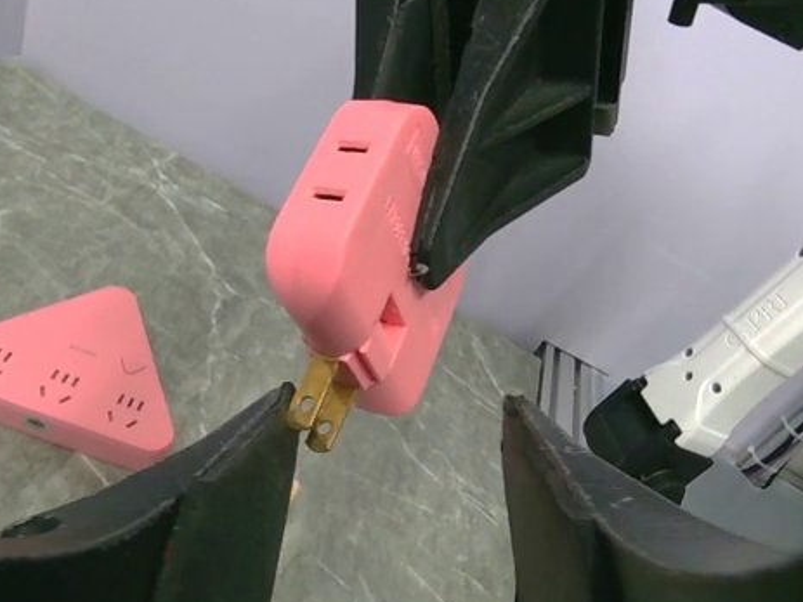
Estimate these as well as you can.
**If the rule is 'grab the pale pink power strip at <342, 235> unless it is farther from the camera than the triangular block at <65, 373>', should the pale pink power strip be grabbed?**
Yes

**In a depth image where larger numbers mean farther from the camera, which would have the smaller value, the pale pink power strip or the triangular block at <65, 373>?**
The pale pink power strip

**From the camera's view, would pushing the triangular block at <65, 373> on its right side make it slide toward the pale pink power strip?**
No

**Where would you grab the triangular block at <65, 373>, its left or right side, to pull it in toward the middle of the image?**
Right

